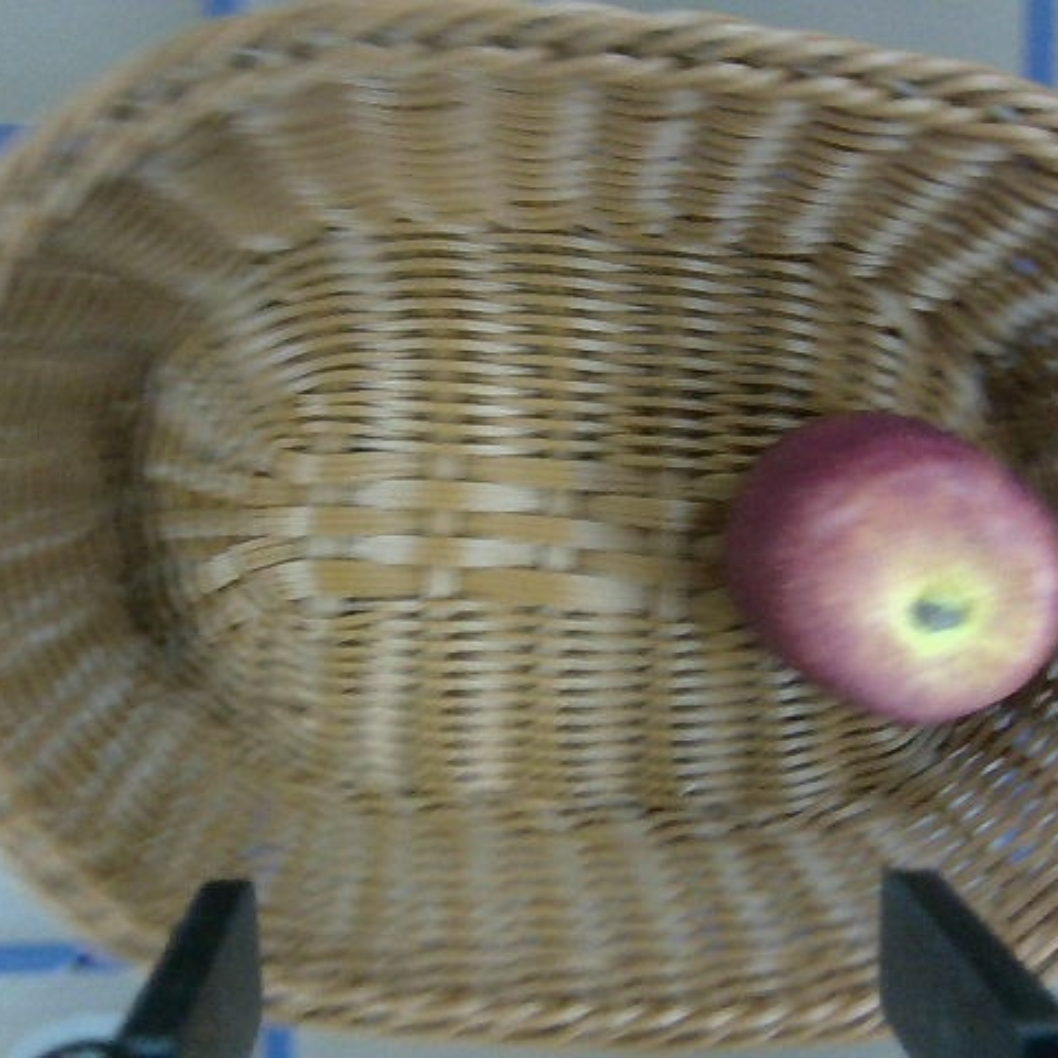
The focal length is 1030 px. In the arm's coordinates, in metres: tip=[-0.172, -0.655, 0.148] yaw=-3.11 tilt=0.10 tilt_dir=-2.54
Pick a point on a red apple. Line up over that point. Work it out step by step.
Red apple: at (902, 567)
Going straight down, the gripper lands at: (489, 700)
Gap right in the picture ≈ 0.090 m
Gap up in the picture ≈ 0.043 m
Picture right, in the arm's axes = (cos(yaw), sin(yaw)) = (cos(-3.11), sin(-3.11)) = (-1.000, -0.032)
Picture up, in the arm's axes = (-sin(yaw), cos(yaw)) = (0.032, -1.000)
Move = gap right · picture right + gap up · picture up = 0.090 · (-1.000, -0.032) + 0.043 · (0.032, -1.000) = (-0.089, -0.046) m
Target = tip + move = (-0.172, -0.655) + (-0.089, -0.046) = (-0.261, -0.701) m
Distance to move = √((-0.089)² + (-0.046)²) = 0.100 m
Lined up before moving (within 0.02 m)? 0.100 ≥ 0.02, so no
